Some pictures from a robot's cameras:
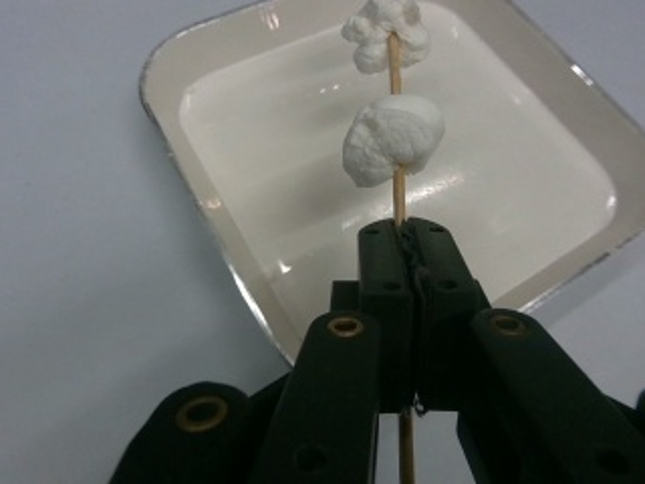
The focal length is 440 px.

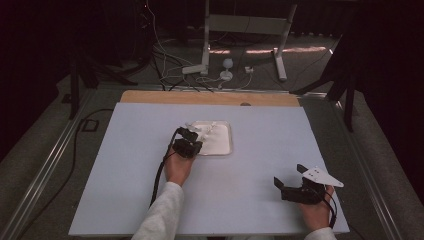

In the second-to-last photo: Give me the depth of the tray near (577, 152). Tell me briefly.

6.5 in from the camera.

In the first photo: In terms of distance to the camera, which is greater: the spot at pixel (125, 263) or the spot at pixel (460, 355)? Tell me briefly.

It would be the spot at pixel (125, 263).

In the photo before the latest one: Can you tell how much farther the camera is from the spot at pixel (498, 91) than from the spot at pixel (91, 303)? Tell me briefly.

The spot at pixel (498, 91) sits 1.3 in further back.

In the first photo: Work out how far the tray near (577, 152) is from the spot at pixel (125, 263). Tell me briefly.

Approximately 6.8 in.

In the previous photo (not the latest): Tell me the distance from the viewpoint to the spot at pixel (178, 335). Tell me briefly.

The camera is 5.5 in from the spot at pixel (178, 335).

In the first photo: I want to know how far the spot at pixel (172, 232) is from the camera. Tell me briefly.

I'd estimate 6.1 in.

